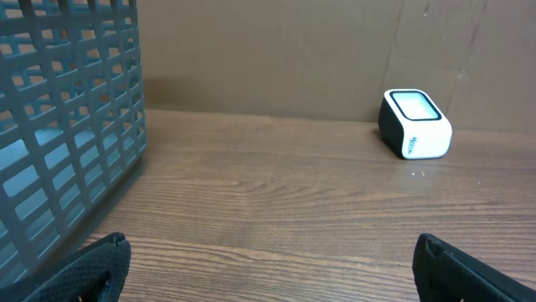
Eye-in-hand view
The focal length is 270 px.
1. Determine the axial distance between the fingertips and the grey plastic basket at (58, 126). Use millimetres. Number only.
152
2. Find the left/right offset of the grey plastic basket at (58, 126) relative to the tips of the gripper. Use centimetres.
18.6 left
